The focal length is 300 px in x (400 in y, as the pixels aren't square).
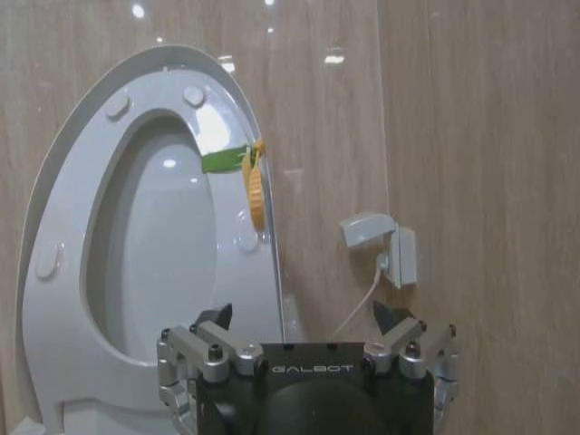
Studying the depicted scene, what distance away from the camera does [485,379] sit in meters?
0.42

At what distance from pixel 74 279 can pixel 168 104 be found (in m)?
0.24

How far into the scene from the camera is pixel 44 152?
2.391 feet

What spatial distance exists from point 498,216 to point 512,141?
7.3 cm

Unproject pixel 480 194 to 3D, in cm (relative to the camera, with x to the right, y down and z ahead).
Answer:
(26.4, -2.5, 40.9)

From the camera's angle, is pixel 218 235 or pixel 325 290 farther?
pixel 325 290

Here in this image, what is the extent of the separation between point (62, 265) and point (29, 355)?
0.308ft

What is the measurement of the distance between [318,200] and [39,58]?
30.00 inches

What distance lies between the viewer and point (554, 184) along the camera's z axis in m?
0.29

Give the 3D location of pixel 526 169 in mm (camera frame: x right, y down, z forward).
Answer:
(264, -41, 327)

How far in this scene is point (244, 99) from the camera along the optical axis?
18.41 inches

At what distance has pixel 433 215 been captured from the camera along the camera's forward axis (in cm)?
54.4

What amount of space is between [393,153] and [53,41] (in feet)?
2.92

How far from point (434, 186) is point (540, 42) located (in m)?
0.25

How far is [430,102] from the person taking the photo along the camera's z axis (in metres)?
0.53

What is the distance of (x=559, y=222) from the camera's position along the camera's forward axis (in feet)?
0.95

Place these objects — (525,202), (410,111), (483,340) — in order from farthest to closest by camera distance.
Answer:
(410,111), (483,340), (525,202)

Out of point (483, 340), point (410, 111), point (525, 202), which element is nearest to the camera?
point (525, 202)

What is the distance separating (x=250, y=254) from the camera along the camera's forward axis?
0.39 metres

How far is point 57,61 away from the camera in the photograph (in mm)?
741

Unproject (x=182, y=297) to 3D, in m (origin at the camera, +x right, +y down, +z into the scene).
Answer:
(-0.181, 0.097, 0.474)

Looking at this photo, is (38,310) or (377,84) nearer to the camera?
(38,310)

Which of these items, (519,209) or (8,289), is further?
(8,289)
